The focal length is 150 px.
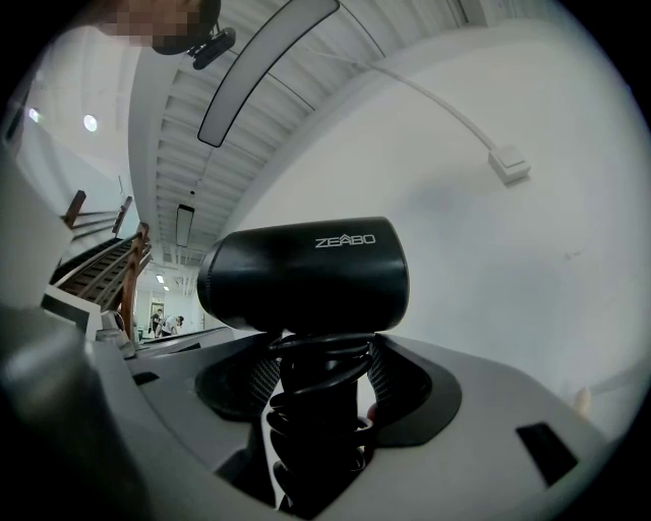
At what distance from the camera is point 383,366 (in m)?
0.08

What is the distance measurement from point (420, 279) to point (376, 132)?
0.59 metres

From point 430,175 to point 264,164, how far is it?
5.201 ft

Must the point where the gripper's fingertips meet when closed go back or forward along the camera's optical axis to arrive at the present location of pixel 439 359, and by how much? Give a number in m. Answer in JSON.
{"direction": "back", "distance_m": 0.052}

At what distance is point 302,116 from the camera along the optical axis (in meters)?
1.00

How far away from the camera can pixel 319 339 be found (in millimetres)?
87

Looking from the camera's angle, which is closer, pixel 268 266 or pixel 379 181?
pixel 268 266

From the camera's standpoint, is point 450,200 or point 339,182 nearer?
point 450,200

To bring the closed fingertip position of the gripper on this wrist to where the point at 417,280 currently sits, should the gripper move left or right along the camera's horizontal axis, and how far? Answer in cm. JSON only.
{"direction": "right", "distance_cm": 24.3}

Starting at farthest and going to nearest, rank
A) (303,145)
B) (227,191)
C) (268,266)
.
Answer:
(227,191), (303,145), (268,266)

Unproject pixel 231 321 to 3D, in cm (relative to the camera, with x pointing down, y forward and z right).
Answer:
(4.4, 9.3, -6.6)

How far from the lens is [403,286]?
0.267 feet

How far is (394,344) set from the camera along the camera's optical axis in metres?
0.08

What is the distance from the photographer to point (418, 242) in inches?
14.48

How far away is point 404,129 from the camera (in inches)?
16.80

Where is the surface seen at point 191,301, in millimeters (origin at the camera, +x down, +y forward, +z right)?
(1459, 4073, -4481)

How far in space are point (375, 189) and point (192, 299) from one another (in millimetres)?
6027

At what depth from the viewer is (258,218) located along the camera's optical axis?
1147 millimetres

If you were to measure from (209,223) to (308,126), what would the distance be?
222.3 centimetres

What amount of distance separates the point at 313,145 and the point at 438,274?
0.95 m

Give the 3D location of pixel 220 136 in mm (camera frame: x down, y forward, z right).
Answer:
(-837, 762, -723)

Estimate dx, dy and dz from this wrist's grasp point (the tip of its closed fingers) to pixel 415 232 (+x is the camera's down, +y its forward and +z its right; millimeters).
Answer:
(-123, 270, 251)

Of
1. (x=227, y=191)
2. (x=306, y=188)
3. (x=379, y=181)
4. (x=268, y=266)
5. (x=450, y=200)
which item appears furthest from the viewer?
(x=227, y=191)

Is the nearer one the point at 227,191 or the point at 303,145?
the point at 303,145

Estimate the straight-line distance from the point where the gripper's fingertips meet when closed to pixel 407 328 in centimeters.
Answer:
34.9

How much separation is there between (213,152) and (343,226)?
5.985 ft

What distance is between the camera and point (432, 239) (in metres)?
0.34
